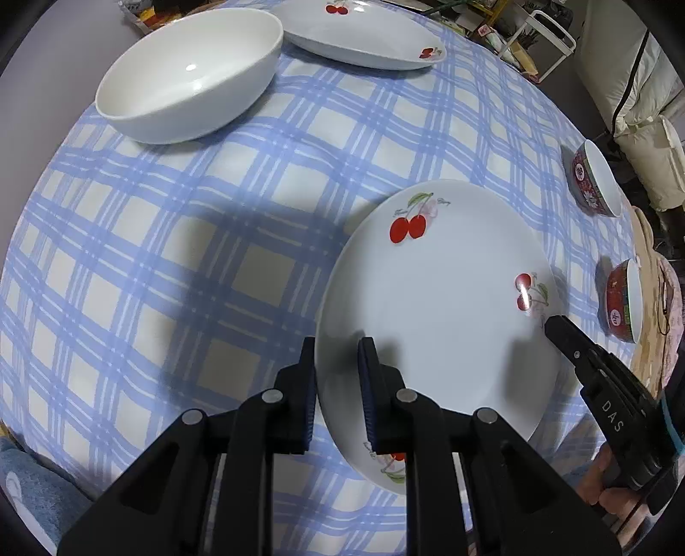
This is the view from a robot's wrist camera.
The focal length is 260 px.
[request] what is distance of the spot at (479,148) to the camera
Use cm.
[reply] 19.0 centimeters
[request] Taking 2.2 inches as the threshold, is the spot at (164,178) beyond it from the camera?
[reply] Yes
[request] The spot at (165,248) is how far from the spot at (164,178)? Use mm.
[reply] 51 millimeters
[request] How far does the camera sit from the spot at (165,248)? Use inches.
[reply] 5.2 inches
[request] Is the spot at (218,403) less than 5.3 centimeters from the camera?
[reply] No
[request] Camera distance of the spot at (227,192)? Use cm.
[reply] 14.4 centimeters
